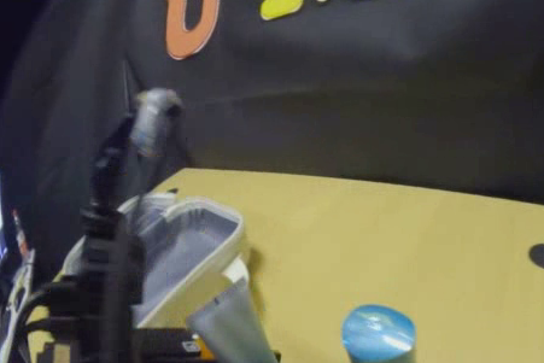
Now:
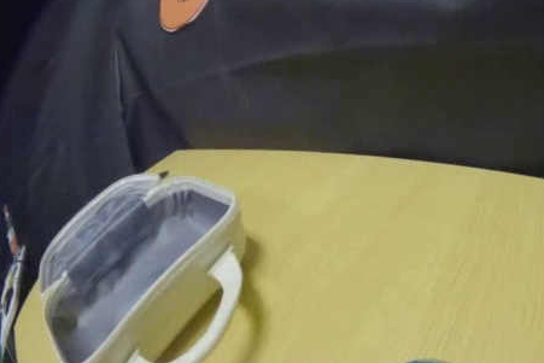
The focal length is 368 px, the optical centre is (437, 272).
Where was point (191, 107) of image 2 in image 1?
[196, 131]
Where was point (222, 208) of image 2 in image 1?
[231, 225]
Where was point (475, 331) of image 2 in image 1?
[419, 320]
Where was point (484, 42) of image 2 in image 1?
[441, 82]
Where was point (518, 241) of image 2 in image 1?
[464, 252]
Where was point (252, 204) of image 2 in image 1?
[254, 220]
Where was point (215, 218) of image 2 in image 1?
[225, 233]
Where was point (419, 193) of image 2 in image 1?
[389, 213]
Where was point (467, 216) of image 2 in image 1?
[425, 232]
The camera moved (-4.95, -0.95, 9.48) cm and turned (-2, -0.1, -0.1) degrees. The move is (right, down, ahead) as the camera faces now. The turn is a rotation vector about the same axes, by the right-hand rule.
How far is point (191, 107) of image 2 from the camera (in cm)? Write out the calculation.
Same point in image 1: (196, 131)
Lens distortion: too large to triangulate
Depth by eye ~ 55.3 cm
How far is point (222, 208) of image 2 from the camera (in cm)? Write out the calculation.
Same point in image 1: (231, 225)
Lens distortion: too large to triangulate
Depth by eye ~ 31.9 cm
